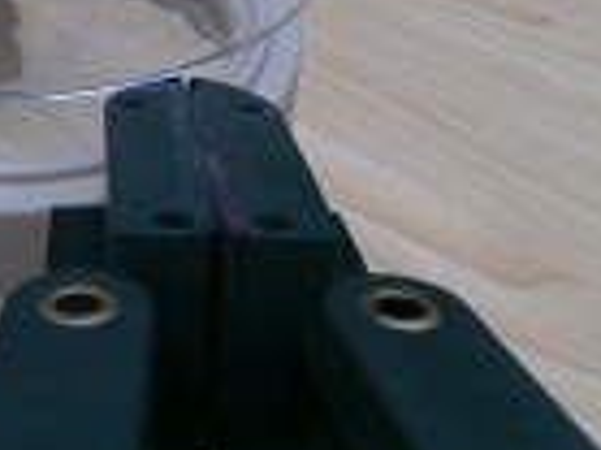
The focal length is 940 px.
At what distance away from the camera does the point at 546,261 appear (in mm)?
238

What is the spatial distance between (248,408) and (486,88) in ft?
0.70

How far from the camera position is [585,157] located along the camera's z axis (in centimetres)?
26.5

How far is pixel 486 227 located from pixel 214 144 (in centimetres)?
15.8

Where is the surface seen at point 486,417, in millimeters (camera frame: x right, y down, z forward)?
(12, 12, 66)

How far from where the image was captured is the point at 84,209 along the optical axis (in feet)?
0.29

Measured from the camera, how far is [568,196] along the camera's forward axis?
255 mm

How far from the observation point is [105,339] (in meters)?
0.07

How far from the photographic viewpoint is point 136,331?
7.0cm

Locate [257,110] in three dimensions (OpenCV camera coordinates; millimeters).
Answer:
(-5, -12, 103)

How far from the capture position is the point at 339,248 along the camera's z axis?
0.08 meters

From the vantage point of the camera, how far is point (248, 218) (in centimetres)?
8.1

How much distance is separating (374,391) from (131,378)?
1.7cm

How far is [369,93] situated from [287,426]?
7.73 inches

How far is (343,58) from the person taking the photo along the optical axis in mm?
282

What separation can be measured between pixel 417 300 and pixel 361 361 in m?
0.01

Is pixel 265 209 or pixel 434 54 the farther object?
pixel 434 54

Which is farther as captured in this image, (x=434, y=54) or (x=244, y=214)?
(x=434, y=54)

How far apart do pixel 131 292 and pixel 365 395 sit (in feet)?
0.06

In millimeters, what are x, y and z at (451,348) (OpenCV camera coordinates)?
(10, 9, 74)
